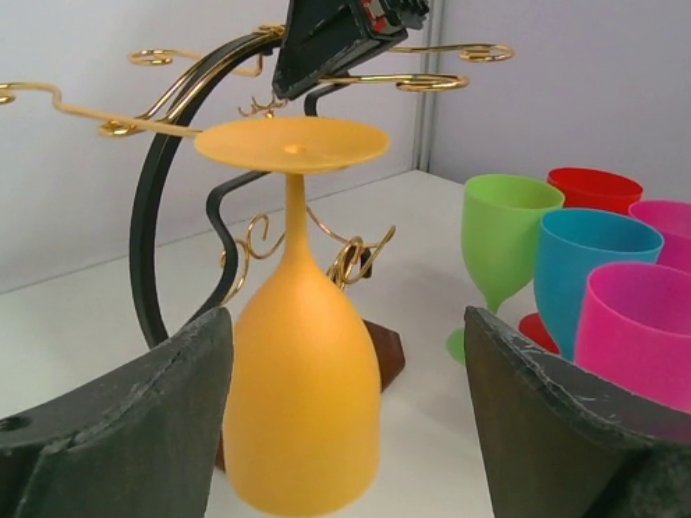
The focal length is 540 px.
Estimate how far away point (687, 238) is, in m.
0.39
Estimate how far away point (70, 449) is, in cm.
6.4
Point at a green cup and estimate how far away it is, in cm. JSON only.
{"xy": [510, 217], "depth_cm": 43.0}
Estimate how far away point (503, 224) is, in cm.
43.5
